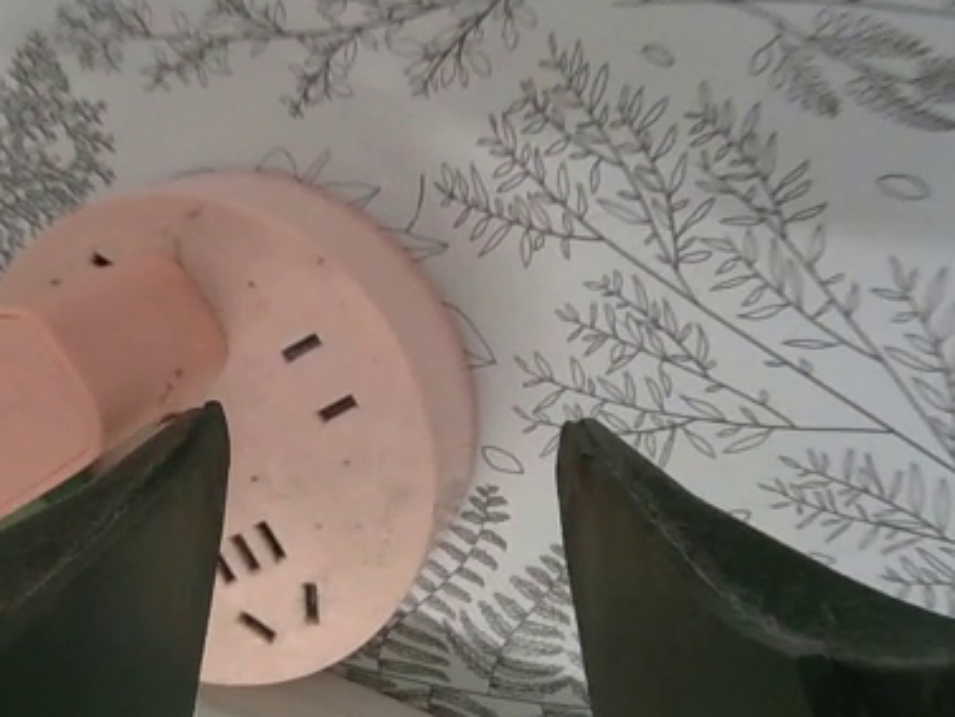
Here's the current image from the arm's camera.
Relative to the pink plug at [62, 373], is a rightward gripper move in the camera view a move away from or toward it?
away from
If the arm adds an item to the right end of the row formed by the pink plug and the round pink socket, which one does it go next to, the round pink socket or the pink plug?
the round pink socket
